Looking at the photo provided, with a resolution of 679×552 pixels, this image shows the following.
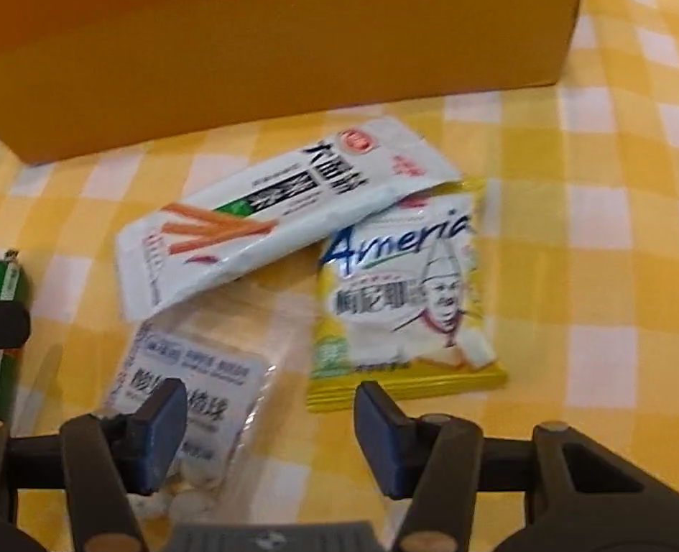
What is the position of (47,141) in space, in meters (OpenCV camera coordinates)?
(-0.150, -0.070, 0.243)

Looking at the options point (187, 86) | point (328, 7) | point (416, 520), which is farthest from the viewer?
point (187, 86)

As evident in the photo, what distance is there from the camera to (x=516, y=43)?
21.7cm

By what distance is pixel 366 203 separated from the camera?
0.194 metres

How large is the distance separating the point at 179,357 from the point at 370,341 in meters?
0.065

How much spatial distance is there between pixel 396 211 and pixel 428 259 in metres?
0.024

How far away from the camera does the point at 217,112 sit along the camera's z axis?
24.2 centimetres

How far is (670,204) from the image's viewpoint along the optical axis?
20.2 cm

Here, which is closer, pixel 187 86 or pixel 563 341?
pixel 563 341

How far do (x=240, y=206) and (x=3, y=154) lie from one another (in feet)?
0.572

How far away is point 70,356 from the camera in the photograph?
0.203 metres

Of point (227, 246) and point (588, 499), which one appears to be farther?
point (227, 246)

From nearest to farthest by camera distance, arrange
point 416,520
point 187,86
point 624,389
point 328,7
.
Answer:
point 416,520 < point 624,389 < point 328,7 < point 187,86

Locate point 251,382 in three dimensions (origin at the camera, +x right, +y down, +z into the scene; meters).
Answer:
(-0.027, 0.033, 0.165)

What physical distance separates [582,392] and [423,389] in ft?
0.189

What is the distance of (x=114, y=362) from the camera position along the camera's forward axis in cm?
19.9

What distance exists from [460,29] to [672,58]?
0.466ft

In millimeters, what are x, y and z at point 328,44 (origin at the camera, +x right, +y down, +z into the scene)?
(-3, -97, 213)

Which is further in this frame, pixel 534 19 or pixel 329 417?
pixel 534 19

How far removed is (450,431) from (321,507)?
0.091 meters

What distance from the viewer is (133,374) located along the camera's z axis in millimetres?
177

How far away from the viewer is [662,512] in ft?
0.198

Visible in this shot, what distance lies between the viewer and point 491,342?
0.612 ft
